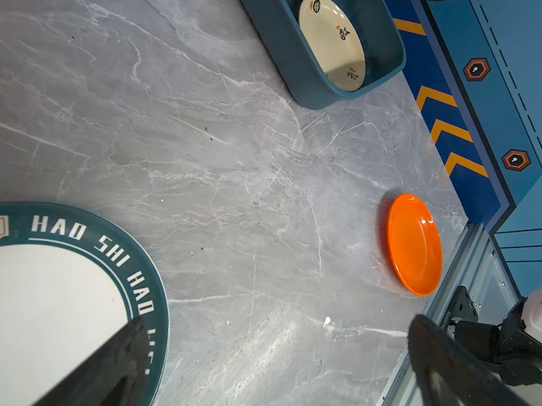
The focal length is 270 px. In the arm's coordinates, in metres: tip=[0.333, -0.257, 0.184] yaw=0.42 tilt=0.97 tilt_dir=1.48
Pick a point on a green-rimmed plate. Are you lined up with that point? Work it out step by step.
Green-rimmed plate: at (29, 278)
Spot straight below the gripper: (171, 303)
Offset right in the picture ≈ -0.090 m
Offset up in the picture ≈ 0.017 m
Picture right, in the arm's axes = (cos(yaw), sin(yaw)) = (cos(0.42), sin(0.42)) = (0.913, 0.408)
Picture up, in the arm's axes = (-sin(yaw), cos(yaw)) = (-0.408, 0.913)
Move = offset right × picture right + offset up × picture up = -0.090 × (0.913, 0.408) + 0.017 × (-0.408, 0.913) = (-0.089, -0.021) m
New position = tip + move = (0.333, -0.257) + (-0.089, -0.021) = (0.244, -0.278) m
Length of the move = √((-0.089)² + (-0.021)²) = 0.091 m
Lined up (within 0.02 m)? 0.091 ≥ 0.02, so no
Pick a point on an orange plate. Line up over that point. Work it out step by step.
Orange plate: at (414, 233)
Spot straight below the gripper: (171, 303)
Offset right in the picture ≈ 0.389 m
Offset up in the picture ≈ 0.083 m
Picture right, in the arm's axes = (cos(yaw), sin(yaw)) = (cos(0.42), sin(0.42)) = (0.913, 0.408)
Picture up, in the arm's axes = (-sin(yaw), cos(yaw)) = (-0.408, 0.913)
Move = offset right × picture right + offset up × picture up = 0.389 × (0.913, 0.408) + 0.083 × (-0.408, 0.913) = (0.321, 0.234) m
New position = tip + move = (0.333, -0.257) + (0.321, 0.234) = (0.654, -0.023) m
Length of the move = √(0.321² + 0.234²) = 0.397 m
Already lined up (within 0.02 m)? 0.397 ≥ 0.02, so no
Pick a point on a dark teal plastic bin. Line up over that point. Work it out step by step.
Dark teal plastic bin: at (272, 12)
Spot straight below the gripper: (171, 303)
Offset right in the picture ≈ 0.067 m
Offset up in the picture ≈ 0.291 m
Picture right, in the arm's axes = (cos(yaw), sin(yaw)) = (cos(0.42), sin(0.42)) = (0.913, 0.408)
Picture up, in the arm's axes = (-sin(yaw), cos(yaw)) = (-0.408, 0.913)
Move = offset right × picture right + offset up × picture up = 0.067 × (0.913, 0.408) + 0.291 × (-0.408, 0.913) = (-0.058, 0.293) m
New position = tip + move = (0.333, -0.257) + (-0.058, 0.293) = (0.275, 0.036) m
Length of the move = √((-0.058)² + 0.293²) = 0.299 m
Already lined up (within 0.02 m)? 0.299 ≥ 0.02, so no
